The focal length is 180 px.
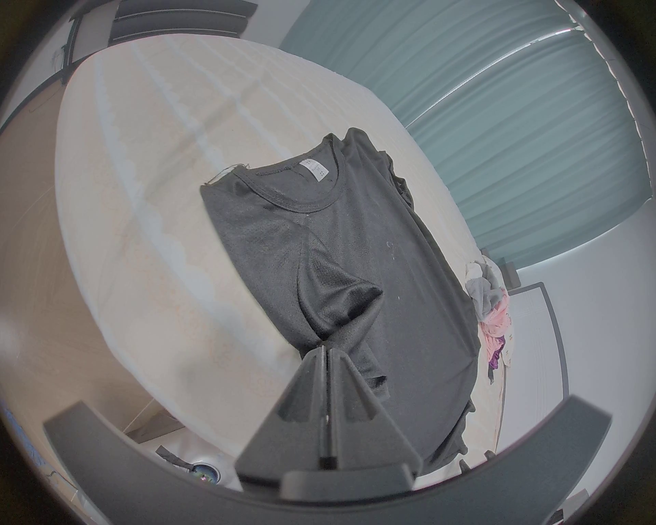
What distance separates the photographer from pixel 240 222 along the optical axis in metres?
0.12

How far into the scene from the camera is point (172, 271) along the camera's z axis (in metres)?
0.09

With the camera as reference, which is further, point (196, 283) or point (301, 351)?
point (301, 351)

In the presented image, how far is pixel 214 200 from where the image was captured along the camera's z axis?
115 mm

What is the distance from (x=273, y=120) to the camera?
190mm

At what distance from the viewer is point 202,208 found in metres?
0.11

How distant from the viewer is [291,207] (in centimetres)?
15.5

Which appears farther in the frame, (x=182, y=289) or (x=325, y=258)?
(x=325, y=258)

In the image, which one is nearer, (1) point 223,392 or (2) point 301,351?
(1) point 223,392

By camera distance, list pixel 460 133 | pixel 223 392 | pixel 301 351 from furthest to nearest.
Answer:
pixel 460 133 > pixel 301 351 > pixel 223 392

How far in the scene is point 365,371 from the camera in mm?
144

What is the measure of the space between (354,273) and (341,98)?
53.2cm

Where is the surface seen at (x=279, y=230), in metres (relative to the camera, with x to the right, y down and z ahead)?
(-0.040, -0.026, 0.140)

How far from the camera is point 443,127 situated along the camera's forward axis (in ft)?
3.31

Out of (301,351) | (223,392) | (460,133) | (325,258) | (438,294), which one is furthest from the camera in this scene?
(460,133)

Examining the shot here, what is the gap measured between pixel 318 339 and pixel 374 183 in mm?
249

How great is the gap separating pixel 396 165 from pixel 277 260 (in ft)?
1.44

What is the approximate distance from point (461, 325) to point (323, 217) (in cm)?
38.1

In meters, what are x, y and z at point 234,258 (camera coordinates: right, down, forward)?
(-0.065, -0.002, 0.115)

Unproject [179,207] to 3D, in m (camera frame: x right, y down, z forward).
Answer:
(-0.107, -0.039, 0.101)

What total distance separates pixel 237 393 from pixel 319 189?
195 millimetres

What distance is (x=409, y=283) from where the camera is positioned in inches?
9.55

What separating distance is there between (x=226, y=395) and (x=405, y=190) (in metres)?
0.38
